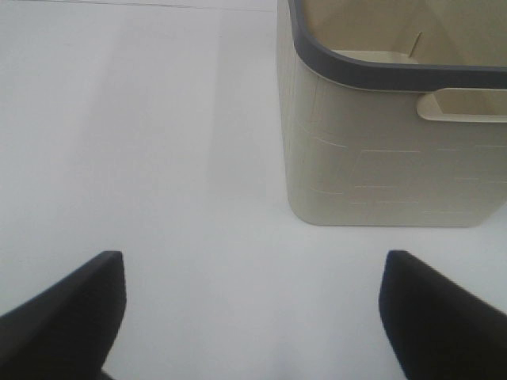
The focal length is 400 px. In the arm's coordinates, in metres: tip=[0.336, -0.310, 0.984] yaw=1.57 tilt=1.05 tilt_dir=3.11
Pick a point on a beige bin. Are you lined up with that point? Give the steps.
Beige bin: pixel (380, 166)
Going straight down, the gripper lands: below the picture
Error right in the picture ≈ 0.118 m
Error up in the picture ≈ 0.162 m
Picture right, in the arm's axes = (cos(yaw), sin(yaw)) = (cos(1.57), sin(1.57)) = (0.001, 1.000)
Picture up, in the arm's axes = (-sin(yaw), cos(yaw)) = (-1.000, 0.001)
Move = error right × picture right + error up × picture up = 0.118 × (0.001, 1.000) + 0.162 × (-1.000, 0.001) = (-0.162, 0.118) m
Target = tip + move = (0.336, -0.310) + (-0.162, 0.118) = (0.174, -0.192) m
Distance to move = √((-0.162)² + 0.118²) = 0.200 m
Lined up (within 0.02 m)? 0.200 ≥ 0.02, so no
